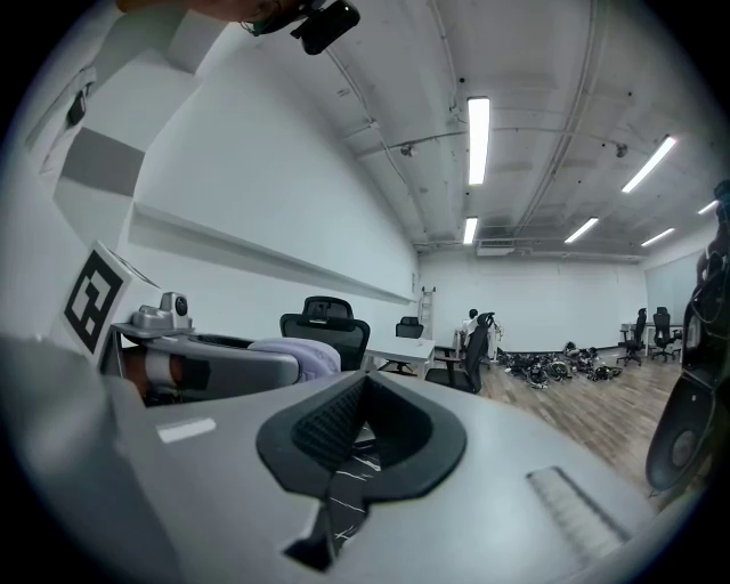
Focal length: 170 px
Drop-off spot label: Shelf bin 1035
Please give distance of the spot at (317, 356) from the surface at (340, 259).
1.7 meters

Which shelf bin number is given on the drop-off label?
1035

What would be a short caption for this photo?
Fisheye view of an office-like room

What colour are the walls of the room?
White

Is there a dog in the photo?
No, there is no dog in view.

